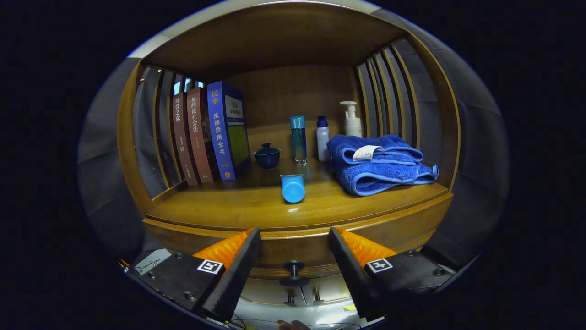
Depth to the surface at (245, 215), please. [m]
I'd estimate 0.19 m.
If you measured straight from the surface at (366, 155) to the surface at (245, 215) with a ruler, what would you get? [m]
Close to 0.20 m.
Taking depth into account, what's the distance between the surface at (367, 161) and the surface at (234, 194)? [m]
About 0.24 m apart.
